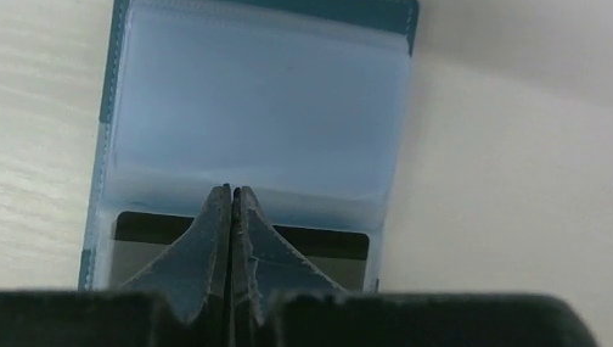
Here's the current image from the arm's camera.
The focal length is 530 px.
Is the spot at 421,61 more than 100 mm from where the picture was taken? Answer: yes
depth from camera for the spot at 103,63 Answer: 16.7 cm
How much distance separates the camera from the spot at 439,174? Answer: 20.3 cm
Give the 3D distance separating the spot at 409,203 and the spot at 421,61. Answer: 5.2 cm
